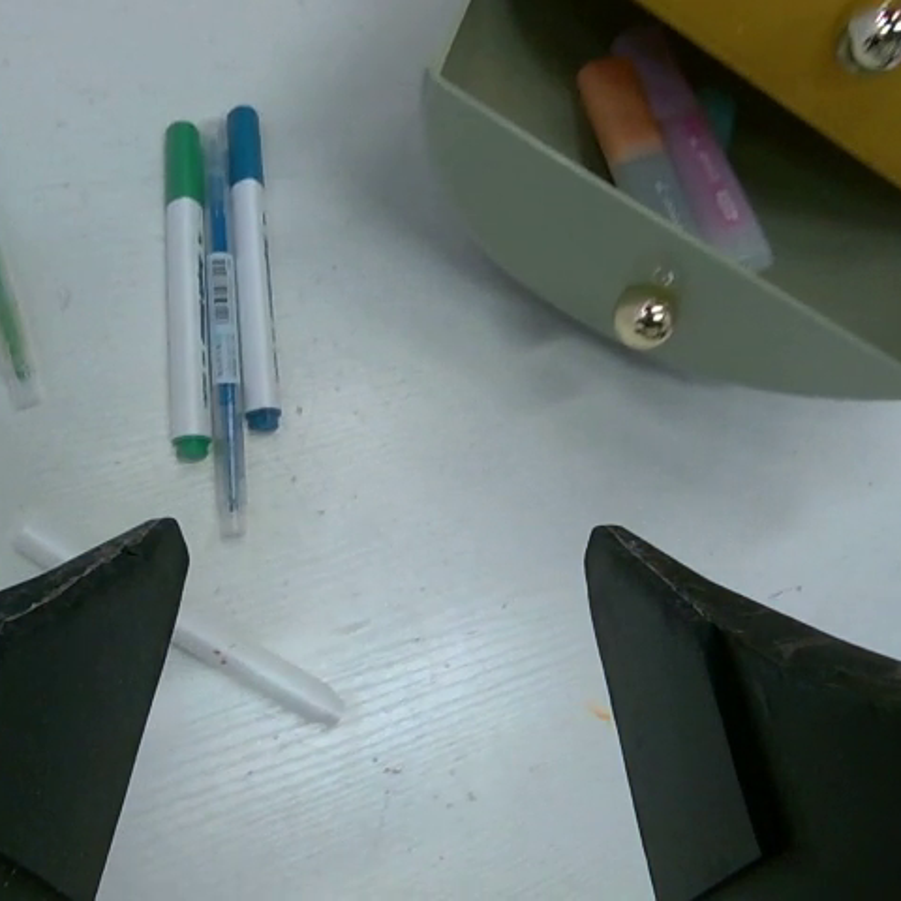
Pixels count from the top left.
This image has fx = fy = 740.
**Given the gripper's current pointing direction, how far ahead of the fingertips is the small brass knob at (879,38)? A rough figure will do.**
~0.14 metres

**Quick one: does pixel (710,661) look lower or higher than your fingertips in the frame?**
lower

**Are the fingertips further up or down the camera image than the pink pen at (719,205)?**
down

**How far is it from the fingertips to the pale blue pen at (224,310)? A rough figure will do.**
~0.15 metres

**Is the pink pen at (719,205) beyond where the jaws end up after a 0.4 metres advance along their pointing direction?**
no

